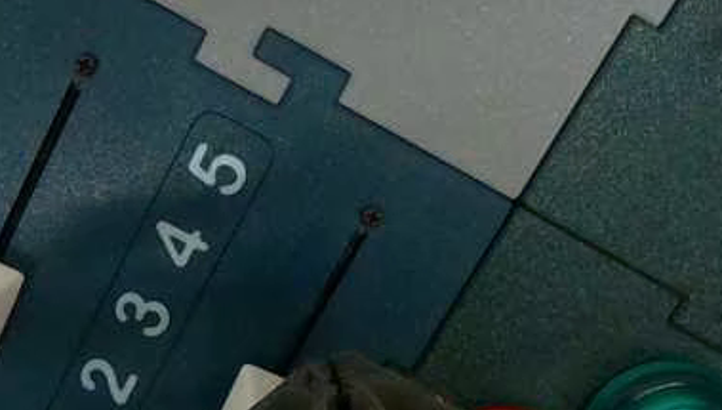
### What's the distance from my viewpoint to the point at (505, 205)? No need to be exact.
about 0.15 m

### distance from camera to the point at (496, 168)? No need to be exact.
about 0.15 m

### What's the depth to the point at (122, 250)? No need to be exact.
about 0.15 m

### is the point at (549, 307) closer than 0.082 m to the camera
no

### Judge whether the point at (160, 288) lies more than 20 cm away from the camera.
no

